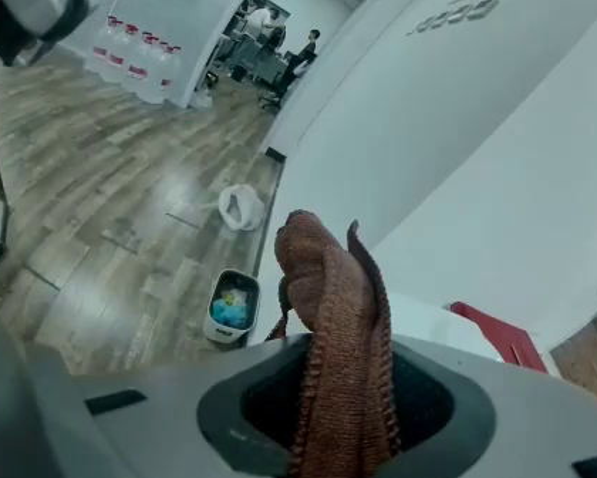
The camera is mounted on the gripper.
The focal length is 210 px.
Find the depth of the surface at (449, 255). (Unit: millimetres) 376
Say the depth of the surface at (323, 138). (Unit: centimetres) 109.3
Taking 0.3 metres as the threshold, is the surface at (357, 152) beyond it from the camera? yes
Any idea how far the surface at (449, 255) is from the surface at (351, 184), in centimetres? 31.1
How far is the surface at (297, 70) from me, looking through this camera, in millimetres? 2785
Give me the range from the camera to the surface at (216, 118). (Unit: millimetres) 2154
